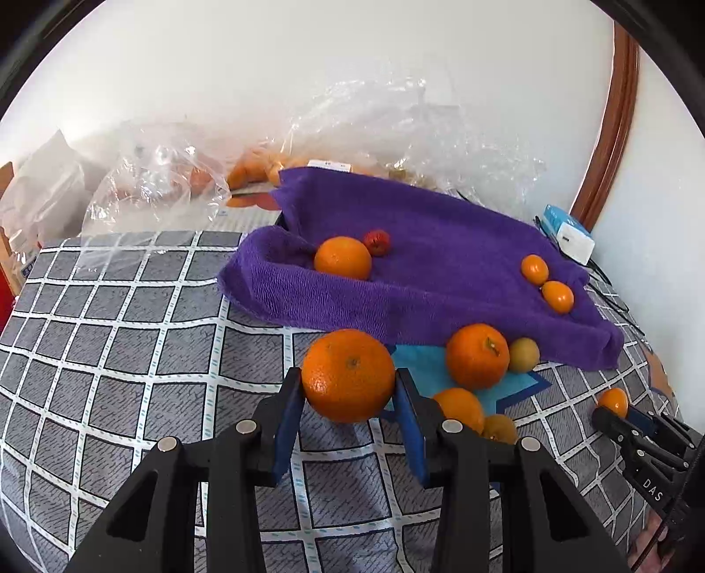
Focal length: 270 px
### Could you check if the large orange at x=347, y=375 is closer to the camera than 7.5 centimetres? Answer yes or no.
No

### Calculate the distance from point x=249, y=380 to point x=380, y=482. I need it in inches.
Roughly 3 inches.

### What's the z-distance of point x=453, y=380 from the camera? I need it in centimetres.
Point x=453, y=380 sits about 16 centimetres away.

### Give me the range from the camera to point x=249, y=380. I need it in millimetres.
Looks like 134 millimetres.

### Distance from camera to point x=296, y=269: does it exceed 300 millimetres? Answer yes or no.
No

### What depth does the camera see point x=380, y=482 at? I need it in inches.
Somewhere near 4 inches.

